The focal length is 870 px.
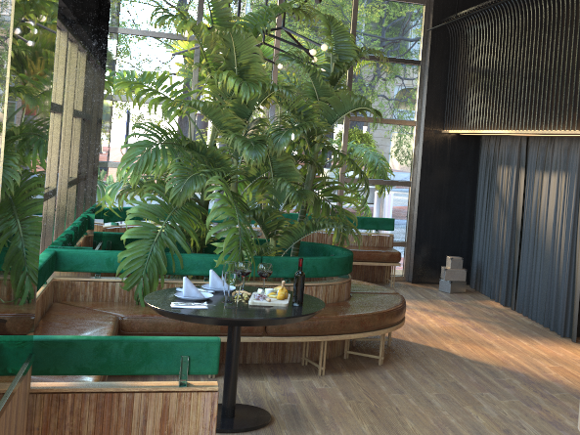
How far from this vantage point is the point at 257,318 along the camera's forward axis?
5.09 meters

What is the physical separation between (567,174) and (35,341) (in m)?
6.04

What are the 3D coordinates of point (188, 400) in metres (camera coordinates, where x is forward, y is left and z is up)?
(4.10, 0.44, -0.81)

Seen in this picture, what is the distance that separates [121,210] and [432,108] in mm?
4065

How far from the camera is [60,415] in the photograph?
13.2 feet

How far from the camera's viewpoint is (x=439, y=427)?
5.61 metres

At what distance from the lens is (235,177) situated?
761cm

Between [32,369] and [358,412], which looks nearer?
[32,369]

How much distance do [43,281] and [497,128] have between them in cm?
526

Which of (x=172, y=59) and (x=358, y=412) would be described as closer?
(x=358, y=412)

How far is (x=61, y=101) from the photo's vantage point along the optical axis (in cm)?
680

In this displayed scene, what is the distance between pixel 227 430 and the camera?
5417 millimetres

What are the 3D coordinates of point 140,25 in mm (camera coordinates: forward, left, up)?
(10951, 1803, 2348)

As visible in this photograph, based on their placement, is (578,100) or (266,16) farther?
(266,16)

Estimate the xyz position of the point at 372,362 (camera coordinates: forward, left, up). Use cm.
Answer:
(724, -68, -119)

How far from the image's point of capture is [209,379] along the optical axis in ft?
21.6

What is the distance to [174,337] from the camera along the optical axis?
4.13m

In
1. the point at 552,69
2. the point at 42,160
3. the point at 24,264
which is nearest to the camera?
the point at 24,264

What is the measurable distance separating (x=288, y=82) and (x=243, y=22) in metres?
3.20

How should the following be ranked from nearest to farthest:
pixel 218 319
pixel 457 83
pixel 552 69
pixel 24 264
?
pixel 24 264
pixel 218 319
pixel 552 69
pixel 457 83

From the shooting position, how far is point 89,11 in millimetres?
6759

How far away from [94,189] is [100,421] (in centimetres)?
311

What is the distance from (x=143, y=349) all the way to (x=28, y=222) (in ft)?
2.73
